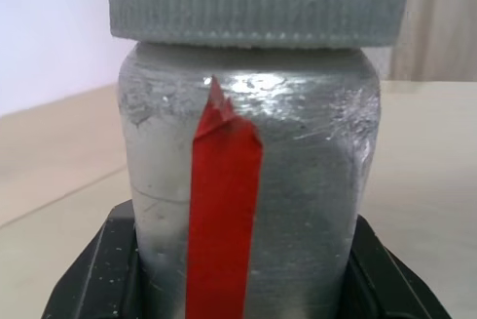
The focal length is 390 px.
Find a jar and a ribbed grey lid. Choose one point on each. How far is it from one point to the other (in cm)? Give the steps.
Jar: pixel (278, 36), depth ≈ 5.3 cm
Ribbed grey lid: pixel (209, 7), depth ≈ 5.3 cm
Difference in the image plane ≈ 1.0 cm
Depth difference = 5.3 − 5.3 = 0.0 cm
Distance = √(difference in the image plane² + depth difference²) = √(1.0² + 0.0²) = 1.0 cm
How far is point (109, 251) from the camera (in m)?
0.070
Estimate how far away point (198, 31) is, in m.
0.055
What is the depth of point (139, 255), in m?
0.070
